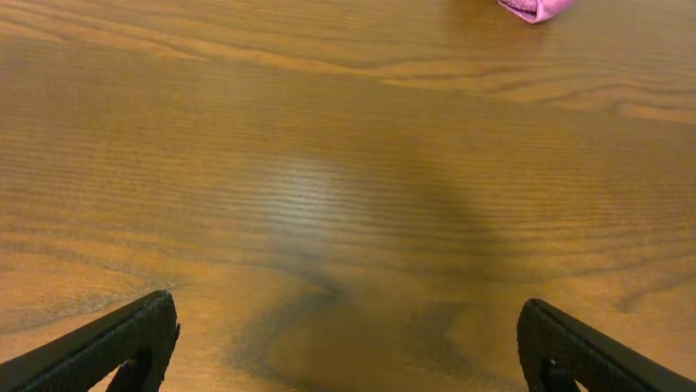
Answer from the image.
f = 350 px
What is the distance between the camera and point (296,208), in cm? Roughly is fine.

around 22 centimetres

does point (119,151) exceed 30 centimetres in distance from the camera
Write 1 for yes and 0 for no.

0

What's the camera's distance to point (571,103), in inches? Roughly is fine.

around 12 inches

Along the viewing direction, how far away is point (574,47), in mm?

around 363 millimetres

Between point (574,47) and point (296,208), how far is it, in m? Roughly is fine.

around 0.34 metres

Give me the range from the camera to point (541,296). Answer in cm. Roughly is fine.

around 21 centimetres

